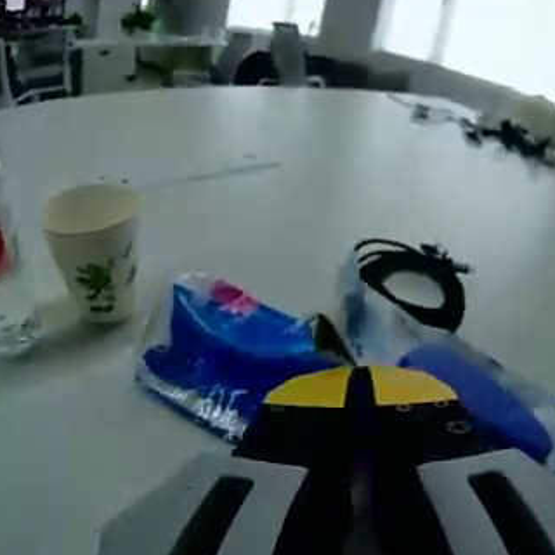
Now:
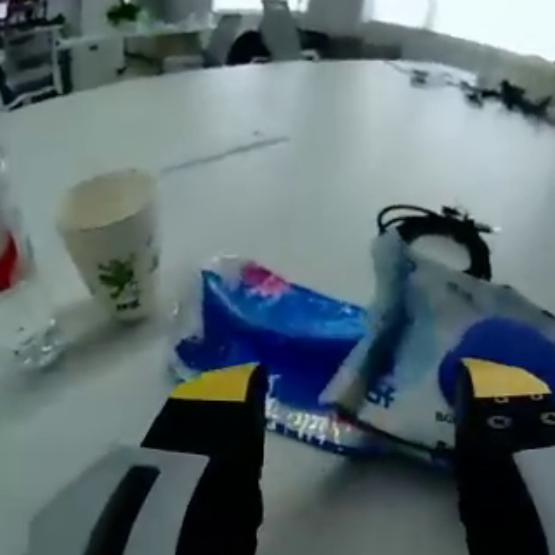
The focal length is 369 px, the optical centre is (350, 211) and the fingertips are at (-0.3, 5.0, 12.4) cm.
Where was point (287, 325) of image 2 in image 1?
[253, 344]
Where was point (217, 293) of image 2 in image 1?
[186, 308]
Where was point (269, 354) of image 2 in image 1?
[231, 370]
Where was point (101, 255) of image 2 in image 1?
[80, 259]
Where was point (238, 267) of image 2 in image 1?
[208, 285]
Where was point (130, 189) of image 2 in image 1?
[113, 203]
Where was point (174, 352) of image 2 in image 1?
[141, 359]
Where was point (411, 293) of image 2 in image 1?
[362, 324]
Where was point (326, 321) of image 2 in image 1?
[291, 344]
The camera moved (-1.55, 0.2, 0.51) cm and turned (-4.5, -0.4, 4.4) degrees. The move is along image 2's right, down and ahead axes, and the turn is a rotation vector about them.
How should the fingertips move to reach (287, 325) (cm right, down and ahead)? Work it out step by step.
Same point in image 1: (253, 344)
Lens distortion: too large to triangulate
Estimated depth ≈ 20.8 cm
Right of the camera ≈ -3.7 cm
Down from the camera ≈ 6.7 cm
Offset = (right, down, depth) − fingertips = (-3.7, 6.7, 20.8) − (-0.3, 5.0, 12.4) = (-3.4, 1.7, 8.4) cm
Is that point where the fingertips would close? no
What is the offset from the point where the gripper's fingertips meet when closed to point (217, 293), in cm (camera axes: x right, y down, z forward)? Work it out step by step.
Same point in image 1: (186, 308)
Lens distortion: too large to triangulate
Estimated depth ≈ 20.4 cm
Right of the camera ≈ -7.8 cm
Down from the camera ≈ 4.9 cm
Offset = (right, down, depth) − fingertips = (-7.8, 4.9, 20.4) − (-0.3, 5.0, 12.4) = (-7.5, -0.1, 8.0) cm
Is that point where the fingertips would close? no
